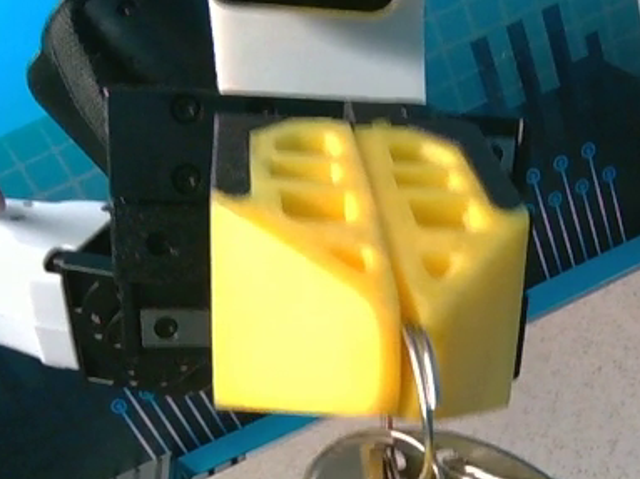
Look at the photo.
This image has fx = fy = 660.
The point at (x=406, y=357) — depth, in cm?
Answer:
7.7cm.
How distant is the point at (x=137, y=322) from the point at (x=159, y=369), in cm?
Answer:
10.4cm.
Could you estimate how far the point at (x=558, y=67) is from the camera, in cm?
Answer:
73.6cm.
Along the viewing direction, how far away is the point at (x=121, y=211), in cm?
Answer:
15.1cm.
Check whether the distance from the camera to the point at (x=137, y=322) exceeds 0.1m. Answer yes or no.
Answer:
Yes.
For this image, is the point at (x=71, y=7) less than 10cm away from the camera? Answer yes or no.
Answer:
No.
